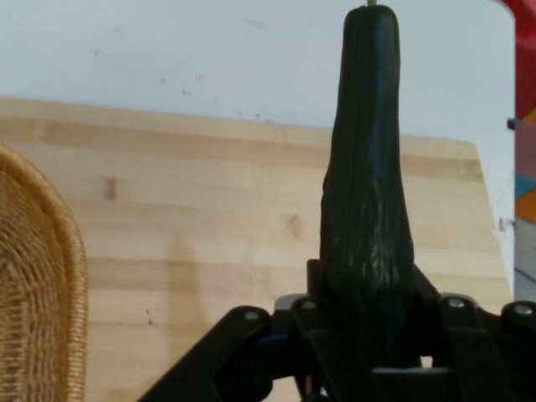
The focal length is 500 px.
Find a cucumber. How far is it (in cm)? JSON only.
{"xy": [365, 234], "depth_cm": 14.8}
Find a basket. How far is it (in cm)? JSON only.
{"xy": [43, 274], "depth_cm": 35.5}
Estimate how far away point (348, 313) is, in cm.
14.4
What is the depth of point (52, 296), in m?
0.35
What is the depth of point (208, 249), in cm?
40.2
